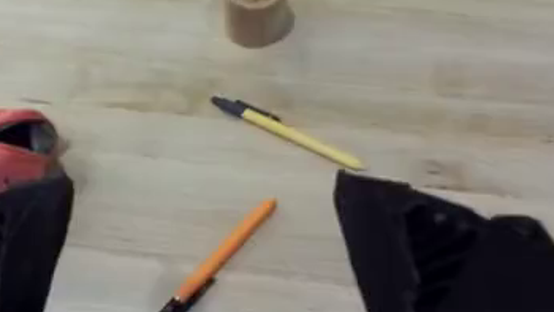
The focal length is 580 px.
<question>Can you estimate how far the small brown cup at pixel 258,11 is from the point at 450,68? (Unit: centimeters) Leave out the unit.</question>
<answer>18.6</answer>
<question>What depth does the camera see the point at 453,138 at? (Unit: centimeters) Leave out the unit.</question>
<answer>52.3</answer>
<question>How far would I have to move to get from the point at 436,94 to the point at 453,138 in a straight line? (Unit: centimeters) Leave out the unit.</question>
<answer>4.6</answer>
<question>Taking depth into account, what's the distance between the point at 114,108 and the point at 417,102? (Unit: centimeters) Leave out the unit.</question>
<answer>27.4</answer>
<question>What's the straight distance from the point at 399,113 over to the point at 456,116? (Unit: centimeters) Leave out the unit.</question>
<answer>4.9</answer>
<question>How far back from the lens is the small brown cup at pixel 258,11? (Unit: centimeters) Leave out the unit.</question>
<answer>51.1</answer>
